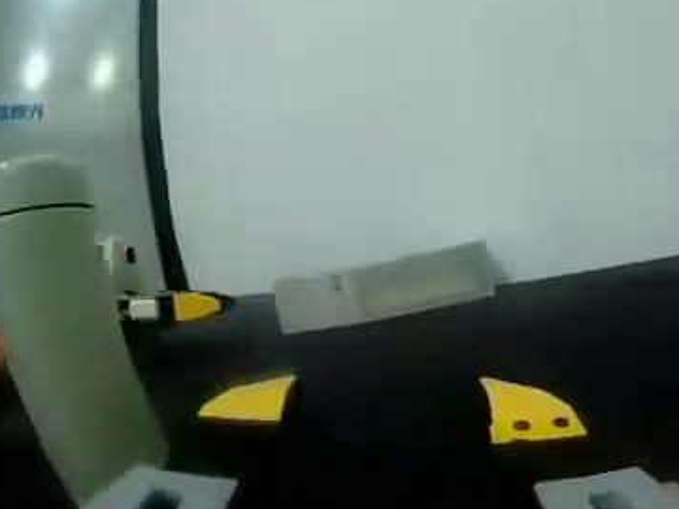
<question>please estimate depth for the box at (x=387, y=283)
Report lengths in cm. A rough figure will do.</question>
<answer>43 centimetres</answer>
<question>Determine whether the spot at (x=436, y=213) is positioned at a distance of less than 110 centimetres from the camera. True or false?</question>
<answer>True</answer>
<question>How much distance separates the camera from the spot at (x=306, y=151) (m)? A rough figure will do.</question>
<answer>0.64 metres</answer>
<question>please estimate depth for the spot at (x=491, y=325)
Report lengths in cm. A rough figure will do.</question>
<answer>32 centimetres</answer>
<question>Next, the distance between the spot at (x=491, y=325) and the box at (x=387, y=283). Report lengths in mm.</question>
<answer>139 millimetres</answer>
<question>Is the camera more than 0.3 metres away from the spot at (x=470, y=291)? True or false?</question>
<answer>True</answer>
